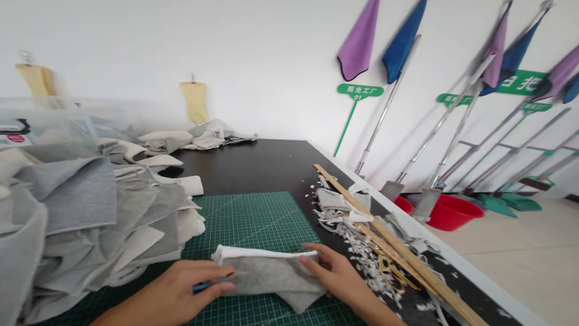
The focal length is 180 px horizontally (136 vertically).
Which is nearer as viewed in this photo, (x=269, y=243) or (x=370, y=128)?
(x=269, y=243)

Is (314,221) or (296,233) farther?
(314,221)

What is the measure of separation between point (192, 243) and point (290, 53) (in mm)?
1373

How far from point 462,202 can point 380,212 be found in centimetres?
162.6

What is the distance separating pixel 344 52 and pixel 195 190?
46.13 inches

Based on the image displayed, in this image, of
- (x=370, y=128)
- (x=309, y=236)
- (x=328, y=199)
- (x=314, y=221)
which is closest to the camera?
(x=309, y=236)

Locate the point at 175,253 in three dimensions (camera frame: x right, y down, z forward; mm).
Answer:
(-205, 217, 292)

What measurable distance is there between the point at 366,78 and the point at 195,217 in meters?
1.330

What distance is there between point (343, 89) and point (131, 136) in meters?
1.280

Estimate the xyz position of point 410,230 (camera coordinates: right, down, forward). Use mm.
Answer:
(302, 227, 476)

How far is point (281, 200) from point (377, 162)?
1220mm

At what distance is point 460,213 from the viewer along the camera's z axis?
5.494 ft

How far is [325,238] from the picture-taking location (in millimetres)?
432

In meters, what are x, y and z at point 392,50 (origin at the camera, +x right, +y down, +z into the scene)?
(0.544, -0.795, 1.018)

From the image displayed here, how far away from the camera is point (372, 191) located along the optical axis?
27.05 inches

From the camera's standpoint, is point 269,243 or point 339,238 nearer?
point 269,243

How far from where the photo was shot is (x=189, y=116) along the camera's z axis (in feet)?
3.407

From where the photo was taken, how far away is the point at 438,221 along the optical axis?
1.703 m

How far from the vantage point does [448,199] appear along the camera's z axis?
5.436 feet

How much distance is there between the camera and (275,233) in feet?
1.360

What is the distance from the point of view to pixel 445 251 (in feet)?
1.478

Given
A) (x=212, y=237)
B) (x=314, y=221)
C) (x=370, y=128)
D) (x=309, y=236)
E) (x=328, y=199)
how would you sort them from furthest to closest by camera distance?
(x=370, y=128) → (x=328, y=199) → (x=314, y=221) → (x=309, y=236) → (x=212, y=237)

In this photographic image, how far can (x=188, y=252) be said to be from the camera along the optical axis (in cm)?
33.3
